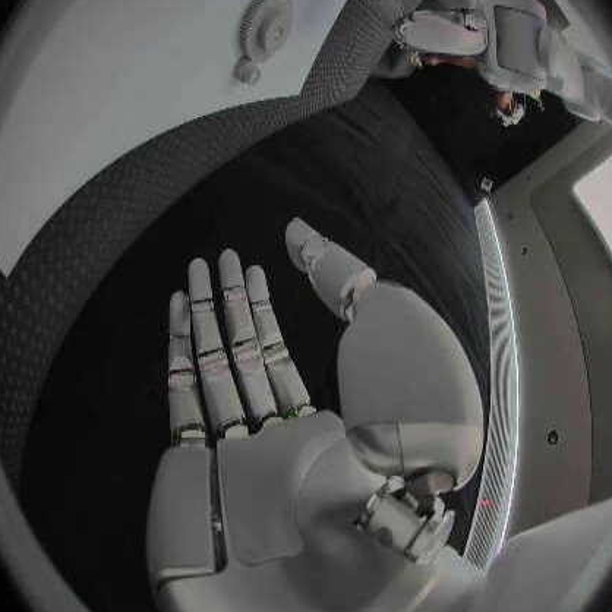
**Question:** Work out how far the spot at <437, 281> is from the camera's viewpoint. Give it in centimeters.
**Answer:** I'd say 109.9 cm.

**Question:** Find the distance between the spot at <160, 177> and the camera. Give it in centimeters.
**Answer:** Roughly 15.4 cm from the viewpoint.

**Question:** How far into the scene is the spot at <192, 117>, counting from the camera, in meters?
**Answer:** Close to 0.134 m.

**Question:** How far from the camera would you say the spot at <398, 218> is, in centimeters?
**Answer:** 106.7 cm or so.

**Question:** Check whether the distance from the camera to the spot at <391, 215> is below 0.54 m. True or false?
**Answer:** false

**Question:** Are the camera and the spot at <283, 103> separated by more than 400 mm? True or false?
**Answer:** false

